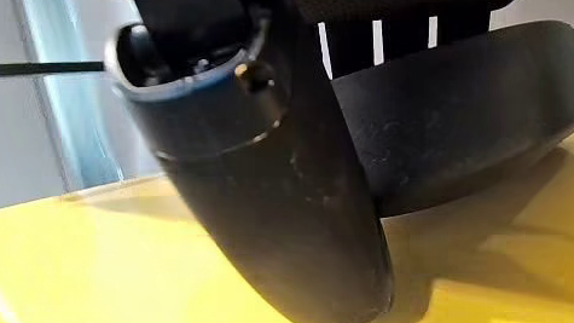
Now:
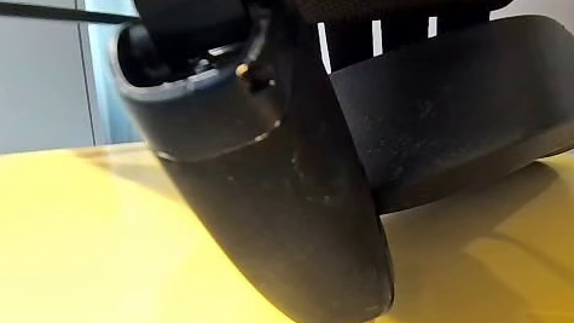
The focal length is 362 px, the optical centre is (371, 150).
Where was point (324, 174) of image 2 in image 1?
on the gripper
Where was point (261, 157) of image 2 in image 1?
on the gripper
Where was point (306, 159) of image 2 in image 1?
on the gripper
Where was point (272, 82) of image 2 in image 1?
on the gripper
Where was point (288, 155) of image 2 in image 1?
on the gripper
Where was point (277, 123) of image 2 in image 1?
on the gripper
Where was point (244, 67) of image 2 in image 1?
on the gripper
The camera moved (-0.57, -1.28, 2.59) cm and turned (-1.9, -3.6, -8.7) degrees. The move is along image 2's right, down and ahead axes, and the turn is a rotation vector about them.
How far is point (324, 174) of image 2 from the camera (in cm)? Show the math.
Same point in image 1: it moves with the camera, so can't triangulate
Depth ~ 6.4 cm
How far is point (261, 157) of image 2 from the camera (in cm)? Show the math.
Same point in image 1: it moves with the camera, so can't triangulate
Depth ~ 5.8 cm
